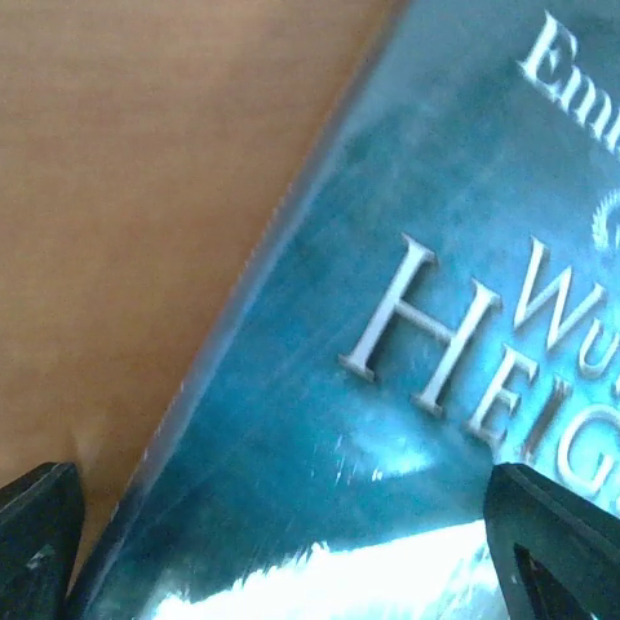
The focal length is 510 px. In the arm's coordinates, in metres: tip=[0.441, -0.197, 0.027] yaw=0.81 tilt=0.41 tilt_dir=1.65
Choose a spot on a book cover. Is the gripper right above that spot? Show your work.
Book cover: pixel (389, 324)
Going straight down, the gripper lands at: (284, 494)
Offset right in the picture ~ 0.018 m
Offset up in the picture ~ 0.032 m
Picture right, in the arm's axes = (cos(yaw), sin(yaw)) = (cos(0.81), sin(0.81)) = (0.689, 0.724)
Picture up, in the arm's axes = (-sin(yaw), cos(yaw)) = (-0.724, 0.689)
Move = offset right * picture right + offset up * picture up = 0.018 * (0.689, 0.724) + 0.032 * (-0.724, 0.689) = (-0.011, 0.035) m
Target = tip + move = (0.441, -0.197) + (-0.011, 0.035) = (0.430, -0.162) m
Length of the move = sqrt((-0.011)**2 + 0.035**2) = 0.037 m
Lined up (within 0.02 m)? 0.037 >= 0.02, so no
